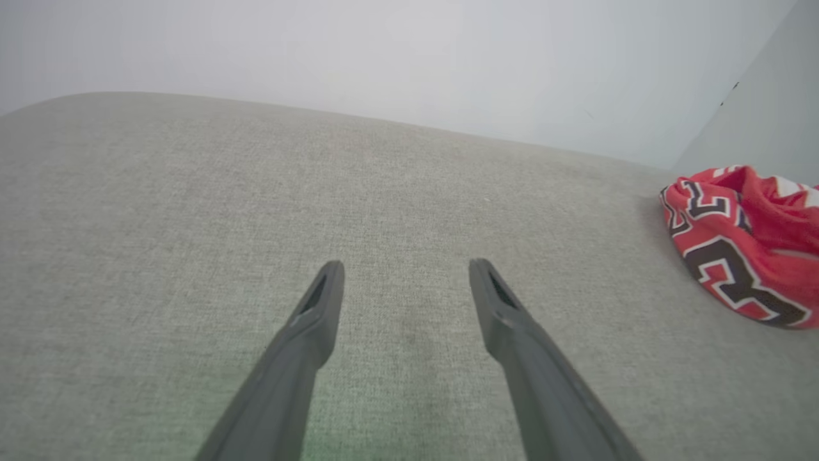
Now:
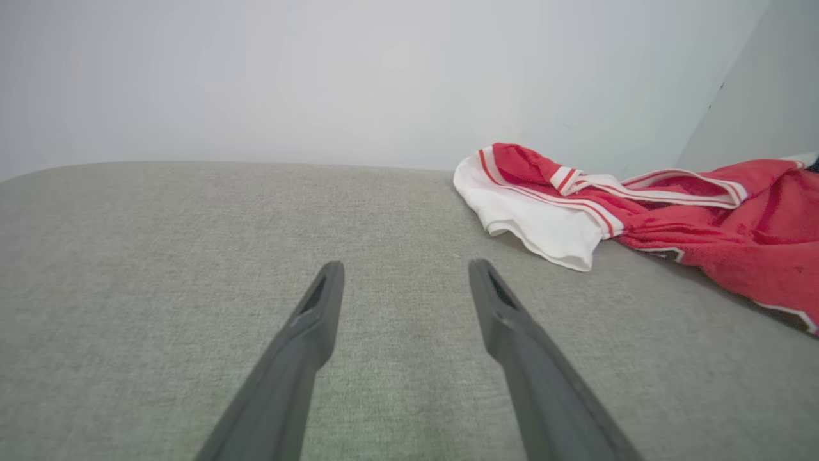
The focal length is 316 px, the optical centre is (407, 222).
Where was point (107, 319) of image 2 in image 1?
[190, 215]
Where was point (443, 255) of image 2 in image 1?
[475, 198]
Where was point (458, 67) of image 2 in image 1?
[490, 36]
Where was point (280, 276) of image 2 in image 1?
[337, 198]
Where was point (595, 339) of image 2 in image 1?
[602, 274]
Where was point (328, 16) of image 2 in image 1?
out of view
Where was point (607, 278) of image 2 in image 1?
[615, 232]
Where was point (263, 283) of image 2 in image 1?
[322, 202]
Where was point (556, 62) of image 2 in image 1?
[583, 42]
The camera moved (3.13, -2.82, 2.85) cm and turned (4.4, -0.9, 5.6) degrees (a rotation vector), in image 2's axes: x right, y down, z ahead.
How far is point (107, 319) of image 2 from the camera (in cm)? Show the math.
Same point in image 1: (190, 215)
Lens distortion: too large to triangulate
Depth by eye ~ 16.0 cm
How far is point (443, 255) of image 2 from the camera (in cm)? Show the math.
Same point in image 1: (475, 198)
Lens distortion: small
Corrected for the turn = (475, 198) rotated by (-4.4, 0.9, -5.6) degrees = (478, 215)
Disparity in y = 215 - 255 = -40 px
Pixels from centre = 215 - 222 = -7 px
Depth = (focal length * move down - pixels from centre * move ahead) / disparity = (316 * (-2.82) - (-7) * 2.85) / (-40) = (-891.12 - (-19.95)) / (-40) = -871.17 / (-40) = 21.8 cm
